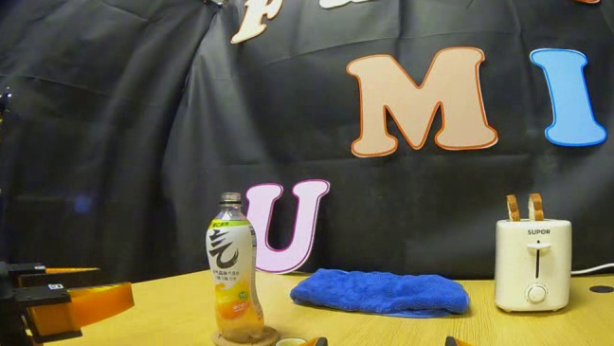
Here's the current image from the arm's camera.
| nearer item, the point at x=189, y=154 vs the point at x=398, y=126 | point at x=398, y=126 |
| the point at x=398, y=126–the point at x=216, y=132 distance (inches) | 26.3 |
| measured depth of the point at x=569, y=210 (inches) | 18.2 |
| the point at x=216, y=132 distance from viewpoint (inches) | 42.6 |
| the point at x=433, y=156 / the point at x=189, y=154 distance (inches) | 34.5 |
